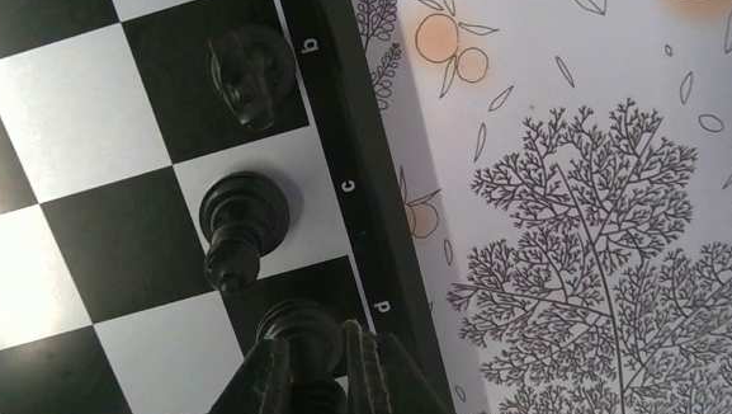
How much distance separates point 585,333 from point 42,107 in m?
0.15

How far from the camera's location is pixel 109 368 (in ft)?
0.43

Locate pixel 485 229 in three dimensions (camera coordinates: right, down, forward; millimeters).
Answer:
(31, 6, 149)

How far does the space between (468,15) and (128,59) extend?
0.08m

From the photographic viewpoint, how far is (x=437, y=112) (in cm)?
13.7

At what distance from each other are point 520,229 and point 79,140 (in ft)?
0.37

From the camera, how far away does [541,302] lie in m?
0.16

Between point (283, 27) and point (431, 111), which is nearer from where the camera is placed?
point (283, 27)

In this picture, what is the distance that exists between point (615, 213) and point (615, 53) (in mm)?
42

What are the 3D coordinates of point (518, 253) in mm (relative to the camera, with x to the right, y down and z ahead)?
(41, 12, 153)

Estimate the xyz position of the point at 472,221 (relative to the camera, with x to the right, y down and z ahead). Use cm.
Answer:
(2.8, 0.4, 14.8)

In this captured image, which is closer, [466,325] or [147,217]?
[147,217]

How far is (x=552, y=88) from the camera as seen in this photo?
139 millimetres

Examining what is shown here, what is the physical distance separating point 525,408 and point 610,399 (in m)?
0.03

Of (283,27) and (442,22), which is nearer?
(283,27)

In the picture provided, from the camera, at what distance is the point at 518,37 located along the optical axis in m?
0.13

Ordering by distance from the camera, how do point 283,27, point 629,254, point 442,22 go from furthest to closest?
point 629,254 → point 442,22 → point 283,27

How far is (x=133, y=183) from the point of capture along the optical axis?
116 millimetres

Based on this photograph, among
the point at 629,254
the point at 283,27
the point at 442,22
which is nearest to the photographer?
the point at 283,27

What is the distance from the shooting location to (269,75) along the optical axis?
3.94 inches

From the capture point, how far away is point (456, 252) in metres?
0.15

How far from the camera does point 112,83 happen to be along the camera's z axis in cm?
10.9

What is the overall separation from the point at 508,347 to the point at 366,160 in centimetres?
7.6
